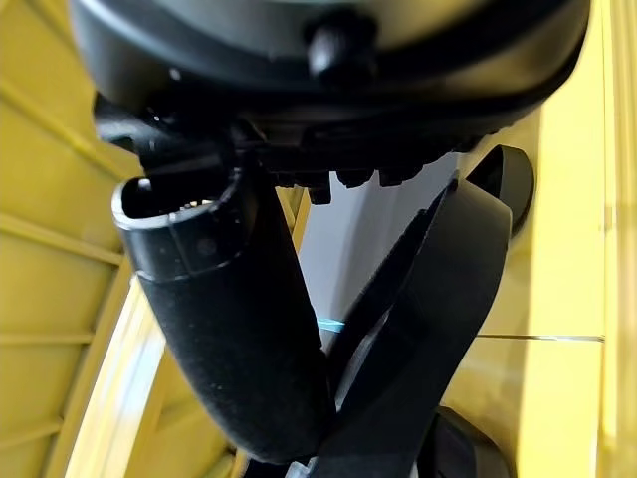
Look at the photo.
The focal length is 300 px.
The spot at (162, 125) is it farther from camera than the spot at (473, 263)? No
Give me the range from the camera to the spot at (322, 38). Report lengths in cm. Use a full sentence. The picture puts the spot at (322, 38) at a depth of 4.4 cm.
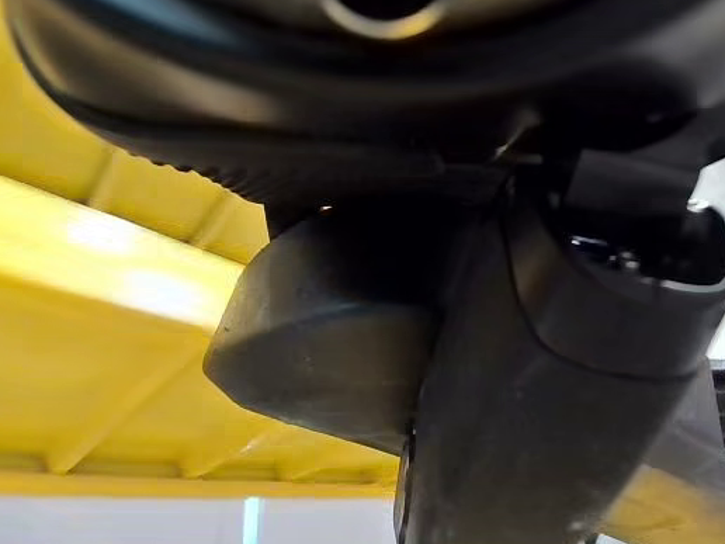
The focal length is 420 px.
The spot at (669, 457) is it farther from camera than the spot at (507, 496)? Yes
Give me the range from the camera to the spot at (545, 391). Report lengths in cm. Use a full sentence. The picture puts the spot at (545, 391) at a depth of 5.8 cm.
